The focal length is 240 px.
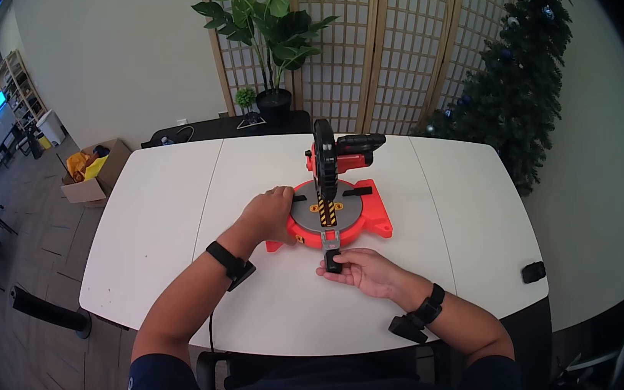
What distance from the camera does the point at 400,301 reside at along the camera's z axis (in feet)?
1.122

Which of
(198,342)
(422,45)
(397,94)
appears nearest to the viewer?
(198,342)

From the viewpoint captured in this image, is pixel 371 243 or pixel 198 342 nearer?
pixel 198 342

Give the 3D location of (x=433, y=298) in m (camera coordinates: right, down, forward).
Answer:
(0.195, 0.161, 0.312)

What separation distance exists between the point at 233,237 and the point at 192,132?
1.090 m

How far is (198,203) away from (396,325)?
524 millimetres

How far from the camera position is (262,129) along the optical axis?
1.133m

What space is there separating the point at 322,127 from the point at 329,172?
7.4 centimetres

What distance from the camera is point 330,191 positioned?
0.378 m

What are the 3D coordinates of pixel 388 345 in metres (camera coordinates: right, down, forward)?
(0.148, 0.278, 0.360)

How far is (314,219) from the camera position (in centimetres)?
46.4

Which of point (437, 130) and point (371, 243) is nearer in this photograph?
point (371, 243)

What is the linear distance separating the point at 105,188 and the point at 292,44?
5.040 ft

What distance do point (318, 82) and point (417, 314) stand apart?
1180 mm

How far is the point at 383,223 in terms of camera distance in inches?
18.24

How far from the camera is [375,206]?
483mm

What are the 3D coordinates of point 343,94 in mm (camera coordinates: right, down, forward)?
(181, -557, 1221)

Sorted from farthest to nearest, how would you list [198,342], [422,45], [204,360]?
1. [422,45]
2. [204,360]
3. [198,342]

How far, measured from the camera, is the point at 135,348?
19.2 centimetres

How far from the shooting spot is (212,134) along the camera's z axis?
113.4 centimetres

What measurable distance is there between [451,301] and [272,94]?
1.115m

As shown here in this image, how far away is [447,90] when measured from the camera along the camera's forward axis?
1165 millimetres

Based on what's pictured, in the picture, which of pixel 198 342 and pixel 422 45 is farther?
pixel 422 45
